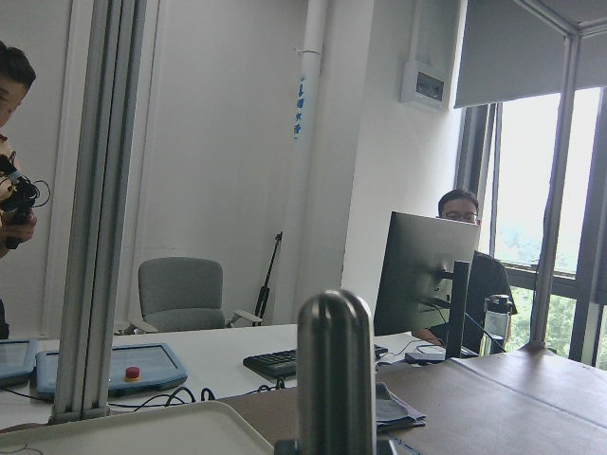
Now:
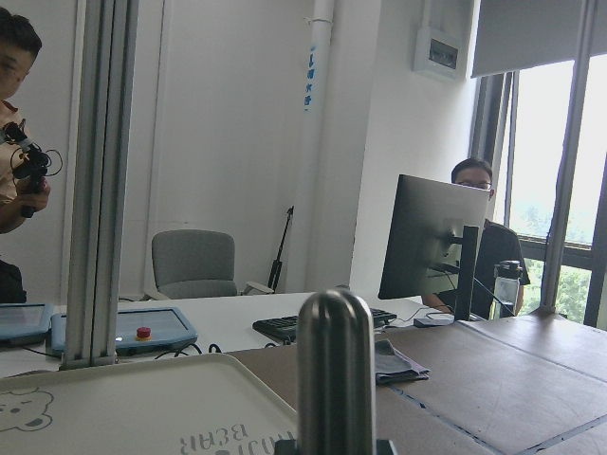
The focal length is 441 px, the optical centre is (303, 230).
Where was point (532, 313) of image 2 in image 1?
[522, 348]
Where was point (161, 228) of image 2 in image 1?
[149, 255]
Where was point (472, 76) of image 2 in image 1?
[456, 106]
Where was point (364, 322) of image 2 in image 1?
on the gripper
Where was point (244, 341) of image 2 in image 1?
[235, 381]
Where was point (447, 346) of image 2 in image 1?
[441, 387]
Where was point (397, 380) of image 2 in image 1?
[395, 428]
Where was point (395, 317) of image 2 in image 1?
[387, 351]
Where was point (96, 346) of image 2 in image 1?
[88, 396]
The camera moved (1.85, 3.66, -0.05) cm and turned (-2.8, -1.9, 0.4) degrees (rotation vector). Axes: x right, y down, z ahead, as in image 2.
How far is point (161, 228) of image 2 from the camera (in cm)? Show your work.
Same point in image 1: (149, 255)
Lens distortion: small
Corrected for the turn = (149, 255) rotated by (2.8, 1.9, -0.4) degrees = (166, 234)
Shift in y = 234 − 228 = 6 px, too small to triangulate
Depth by eye ≈ 259.3 cm
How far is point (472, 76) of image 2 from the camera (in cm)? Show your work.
Same point in image 1: (456, 106)
Lens distortion: small
Corrected for the turn = (456, 106) rotated by (2.8, 1.9, -0.4) degrees = (474, 80)
Shift in y = 80 − 76 = 4 px, too small to triangulate
Depth by eye ≈ 287.0 cm
